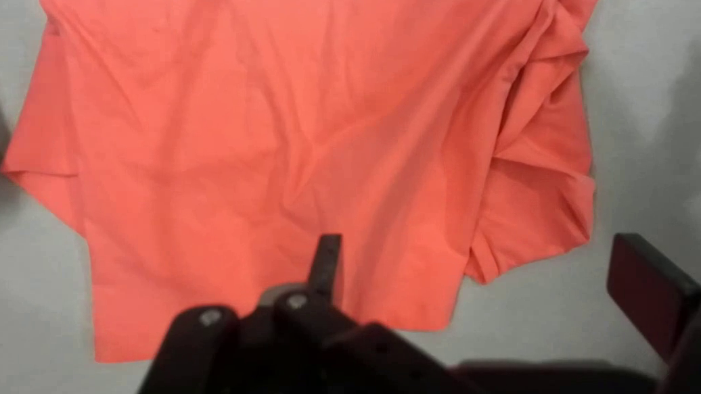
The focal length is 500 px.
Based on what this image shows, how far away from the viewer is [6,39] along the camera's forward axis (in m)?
0.37

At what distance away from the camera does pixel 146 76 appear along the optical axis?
0.35m

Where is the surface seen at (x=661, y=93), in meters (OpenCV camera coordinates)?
(0.228, -0.076, 0.350)

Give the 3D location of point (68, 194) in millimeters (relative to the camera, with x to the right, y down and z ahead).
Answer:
(-208, -2, 379)

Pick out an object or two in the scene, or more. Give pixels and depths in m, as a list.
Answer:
- sweatshirt [268, 132]: 0.360 m

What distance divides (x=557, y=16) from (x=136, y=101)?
287 millimetres

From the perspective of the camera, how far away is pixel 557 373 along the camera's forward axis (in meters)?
0.09

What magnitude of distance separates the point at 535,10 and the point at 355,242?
0.617 ft

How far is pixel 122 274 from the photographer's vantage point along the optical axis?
386 mm

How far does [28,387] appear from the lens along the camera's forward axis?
16.54 inches

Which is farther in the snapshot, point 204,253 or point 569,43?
point 204,253

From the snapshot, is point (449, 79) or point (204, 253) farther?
point (204, 253)

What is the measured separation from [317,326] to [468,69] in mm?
243

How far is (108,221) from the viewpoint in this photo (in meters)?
0.38

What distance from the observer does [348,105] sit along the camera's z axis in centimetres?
34.6

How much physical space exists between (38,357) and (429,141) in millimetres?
354

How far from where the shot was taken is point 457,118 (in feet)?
1.08

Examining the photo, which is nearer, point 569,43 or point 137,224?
point 569,43
